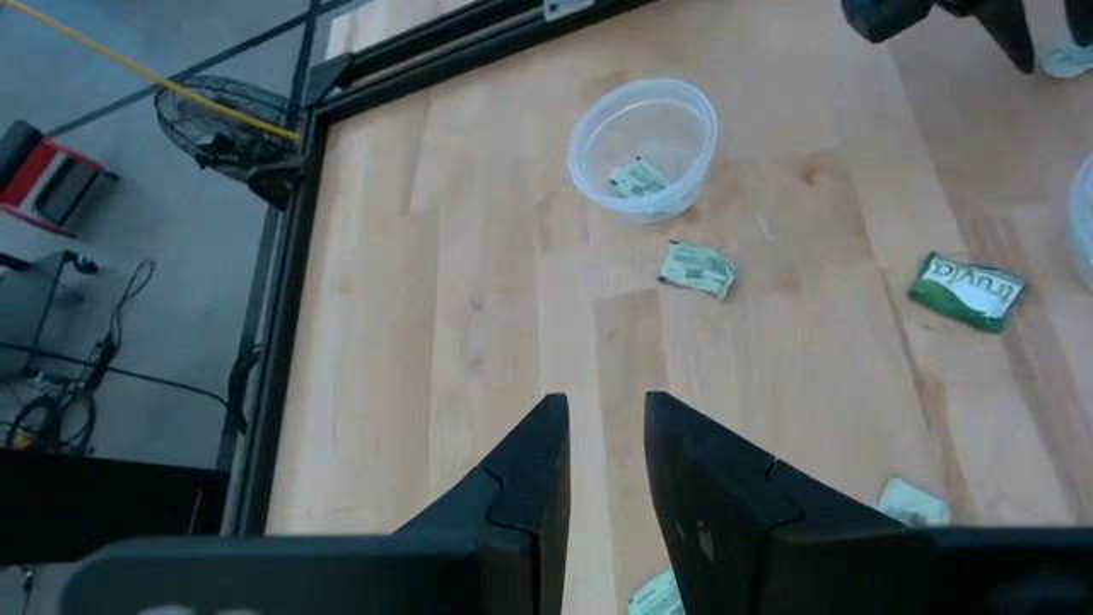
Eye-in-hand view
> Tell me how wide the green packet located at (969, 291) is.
About 3.3 cm, judging by the image.
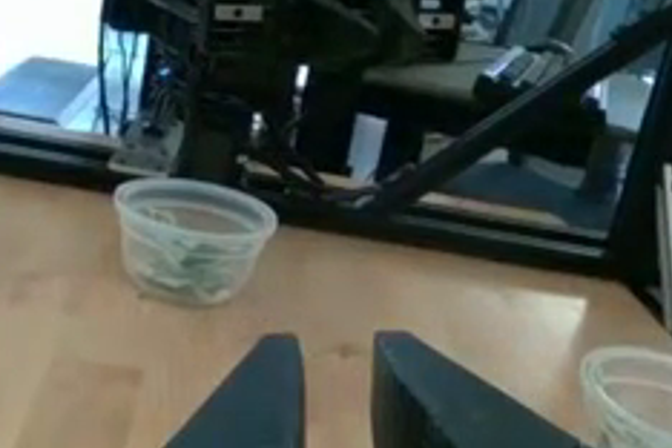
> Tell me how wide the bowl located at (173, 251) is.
About 9.1 cm, judging by the image.
